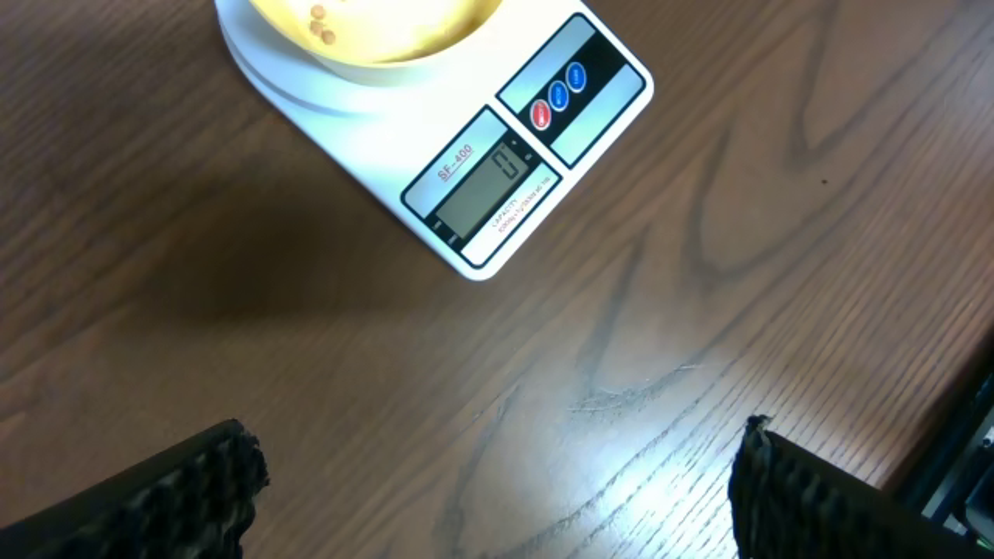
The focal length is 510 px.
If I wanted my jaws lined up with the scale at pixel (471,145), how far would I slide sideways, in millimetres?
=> 15 mm left
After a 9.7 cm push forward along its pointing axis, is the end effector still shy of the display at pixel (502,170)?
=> Yes
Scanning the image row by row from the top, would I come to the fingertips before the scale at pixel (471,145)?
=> No
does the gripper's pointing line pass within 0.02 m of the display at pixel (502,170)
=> Yes
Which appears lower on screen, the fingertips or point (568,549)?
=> Point (568,549)
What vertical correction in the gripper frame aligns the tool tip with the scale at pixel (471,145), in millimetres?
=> 20 mm up
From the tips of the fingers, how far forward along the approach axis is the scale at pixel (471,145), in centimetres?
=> 19.3 cm
